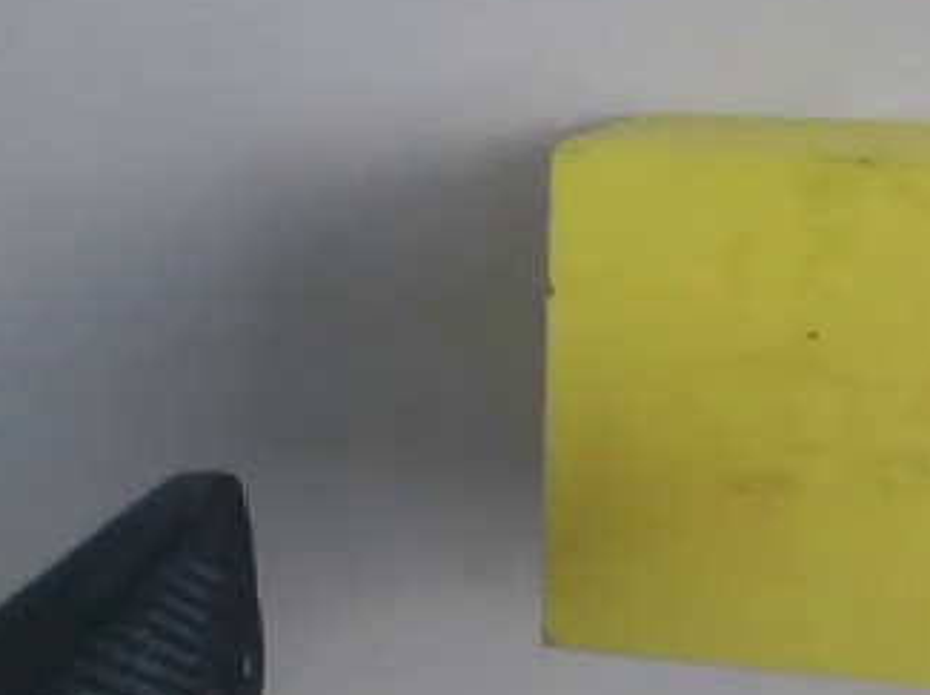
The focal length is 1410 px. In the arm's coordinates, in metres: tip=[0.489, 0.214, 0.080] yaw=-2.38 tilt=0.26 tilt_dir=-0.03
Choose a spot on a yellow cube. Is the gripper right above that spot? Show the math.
Yellow cube: at (814, 318)
Going straight down, the gripper lands at: (741, 411)
Gap right in the image ≈ 0.008 m
Gap up in the image ≈ 0.012 m
Image right, in the arm's axes = (cos(yaw), sin(yaw)) = (cos(-2.38), sin(-2.38)) = (-0.724, -0.690)
Image up, in the arm's axes = (-sin(yaw), cos(yaw)) = (0.690, -0.724)
Move = gap right × image right + gap up × image up = 0.008 × (-0.724, -0.690) + 0.012 × (0.690, -0.724) = (0.002, -0.014) m
Target = tip + move = (0.489, 0.214) + (0.002, -0.014) = (0.491, 0.200) m
Distance to move = √(0.002² + (-0.014)²) = 0.014 m
Lined up (within 0.02 m)? 0.014 < 0.02, so yes
